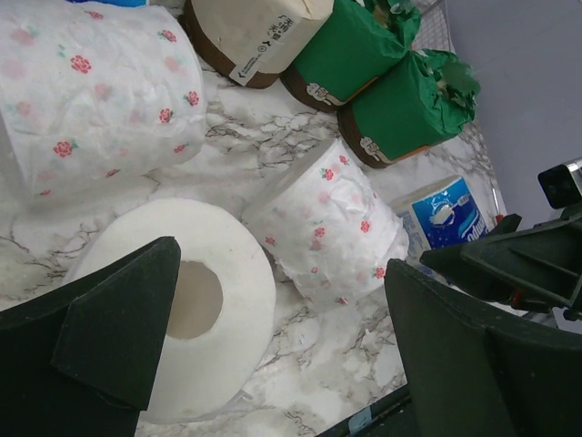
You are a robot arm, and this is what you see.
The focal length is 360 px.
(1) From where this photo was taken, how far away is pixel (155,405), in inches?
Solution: 6.3
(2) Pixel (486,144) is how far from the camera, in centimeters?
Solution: 77.4
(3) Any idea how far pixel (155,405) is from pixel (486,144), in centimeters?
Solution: 82.4
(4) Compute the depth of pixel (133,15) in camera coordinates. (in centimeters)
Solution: 21.8
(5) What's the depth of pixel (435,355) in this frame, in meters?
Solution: 0.096
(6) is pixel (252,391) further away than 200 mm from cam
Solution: yes
